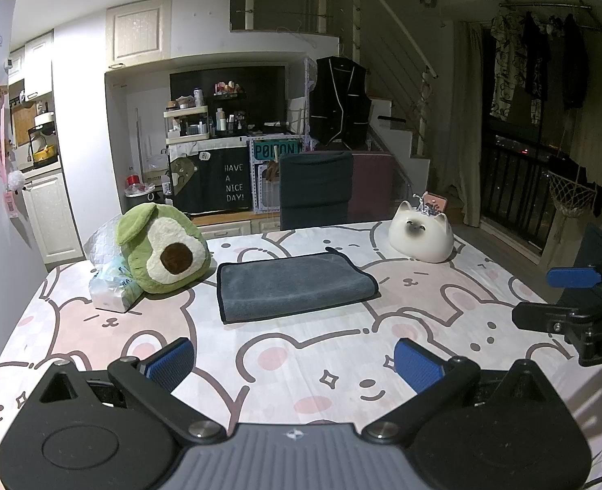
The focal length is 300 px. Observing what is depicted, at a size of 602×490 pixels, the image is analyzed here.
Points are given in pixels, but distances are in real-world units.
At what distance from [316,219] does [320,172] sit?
24.9 cm

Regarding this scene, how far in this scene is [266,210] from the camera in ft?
7.845

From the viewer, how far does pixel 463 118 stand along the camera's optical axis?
8.861 ft

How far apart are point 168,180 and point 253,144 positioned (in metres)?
0.748

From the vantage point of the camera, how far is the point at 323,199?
4.991ft

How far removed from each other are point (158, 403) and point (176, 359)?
54 millimetres

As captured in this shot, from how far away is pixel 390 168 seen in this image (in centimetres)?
223.1

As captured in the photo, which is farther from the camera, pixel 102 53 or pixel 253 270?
pixel 102 53

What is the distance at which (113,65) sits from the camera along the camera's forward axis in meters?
1.513

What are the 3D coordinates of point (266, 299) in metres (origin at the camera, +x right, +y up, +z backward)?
(-0.061, -0.096, -0.524)

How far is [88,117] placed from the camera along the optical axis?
161.8cm

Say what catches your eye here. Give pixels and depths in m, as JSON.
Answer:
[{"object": "plastic tissue pack", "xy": [109, 286], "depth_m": 0.492}, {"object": "pink bunny-print cloth", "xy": [315, 359], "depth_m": 0.439}, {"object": "dark chair", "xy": [315, 188], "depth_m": 1.474}, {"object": "grey towel", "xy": [294, 286], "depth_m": 0.590}, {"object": "avocado plush", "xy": [160, 250], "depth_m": 0.552}]

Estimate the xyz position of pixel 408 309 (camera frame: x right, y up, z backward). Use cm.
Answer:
(20.6, -12.0, -54.8)

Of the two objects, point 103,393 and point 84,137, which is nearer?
point 103,393

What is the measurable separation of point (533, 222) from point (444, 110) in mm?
1443

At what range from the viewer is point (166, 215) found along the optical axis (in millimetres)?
586

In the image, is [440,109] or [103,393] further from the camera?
[440,109]

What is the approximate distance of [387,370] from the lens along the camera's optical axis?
415 millimetres
